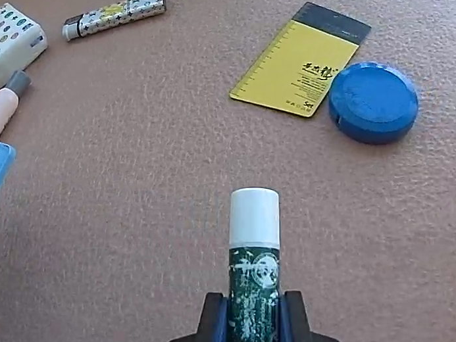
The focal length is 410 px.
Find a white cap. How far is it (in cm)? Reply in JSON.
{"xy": [255, 208], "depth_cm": 11.9}
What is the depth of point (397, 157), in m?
0.202
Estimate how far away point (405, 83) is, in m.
0.206
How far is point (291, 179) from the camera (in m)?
0.202
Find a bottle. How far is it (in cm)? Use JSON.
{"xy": [3, 104], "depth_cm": 23.0}
